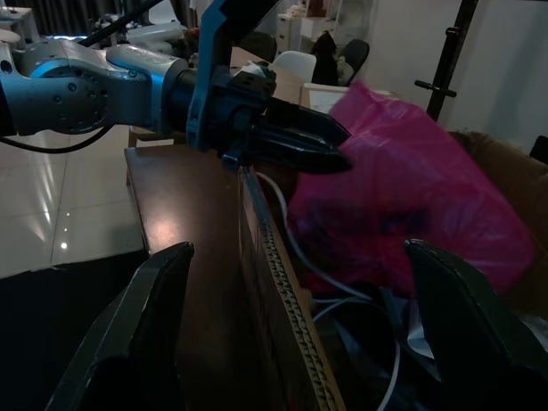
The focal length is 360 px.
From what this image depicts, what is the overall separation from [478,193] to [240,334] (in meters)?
0.272

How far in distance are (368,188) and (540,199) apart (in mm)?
207

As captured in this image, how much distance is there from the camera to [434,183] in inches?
9.91

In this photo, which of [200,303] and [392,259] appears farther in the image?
[200,303]

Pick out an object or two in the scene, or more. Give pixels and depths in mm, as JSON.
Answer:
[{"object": "bag", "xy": [413, 195], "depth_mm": 256}]

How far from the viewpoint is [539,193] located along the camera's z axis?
0.348 m

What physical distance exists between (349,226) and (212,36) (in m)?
0.166

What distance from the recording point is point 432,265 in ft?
0.307

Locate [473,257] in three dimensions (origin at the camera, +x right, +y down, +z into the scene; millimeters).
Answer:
(143, 37, 260)

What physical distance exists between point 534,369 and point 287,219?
0.252 meters

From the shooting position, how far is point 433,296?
93 millimetres

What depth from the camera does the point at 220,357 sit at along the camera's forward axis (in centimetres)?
36.5

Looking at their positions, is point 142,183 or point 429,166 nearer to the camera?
point 429,166

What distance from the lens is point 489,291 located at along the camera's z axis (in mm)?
80

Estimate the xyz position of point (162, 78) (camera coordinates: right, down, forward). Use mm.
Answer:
(-76, -86, 243)

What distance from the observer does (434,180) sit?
0.825 ft

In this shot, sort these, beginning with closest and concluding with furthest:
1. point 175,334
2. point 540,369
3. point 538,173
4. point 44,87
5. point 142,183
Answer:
1. point 540,369
2. point 175,334
3. point 44,87
4. point 538,173
5. point 142,183

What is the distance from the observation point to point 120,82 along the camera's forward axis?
238 mm
